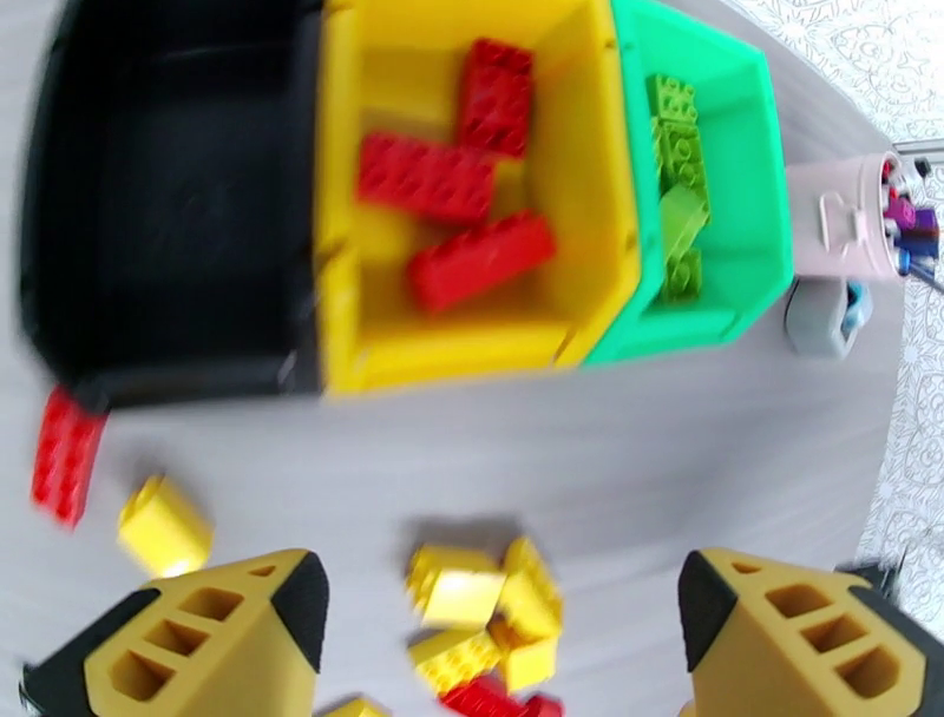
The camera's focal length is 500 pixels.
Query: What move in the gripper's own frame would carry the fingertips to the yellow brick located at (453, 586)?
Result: 0.019 m to the left, 0.128 m down and 0.091 m forward
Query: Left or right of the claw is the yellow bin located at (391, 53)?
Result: left
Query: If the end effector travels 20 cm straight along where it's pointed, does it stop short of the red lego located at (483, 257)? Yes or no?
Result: no
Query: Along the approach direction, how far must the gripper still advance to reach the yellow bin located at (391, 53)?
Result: 0.200 m
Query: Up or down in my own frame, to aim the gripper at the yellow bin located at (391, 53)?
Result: up
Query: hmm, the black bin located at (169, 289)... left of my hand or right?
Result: left
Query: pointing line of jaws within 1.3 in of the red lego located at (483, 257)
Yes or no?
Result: yes
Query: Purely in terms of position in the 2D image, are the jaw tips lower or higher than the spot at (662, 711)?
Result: higher
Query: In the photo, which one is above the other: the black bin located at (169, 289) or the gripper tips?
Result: the black bin located at (169, 289)
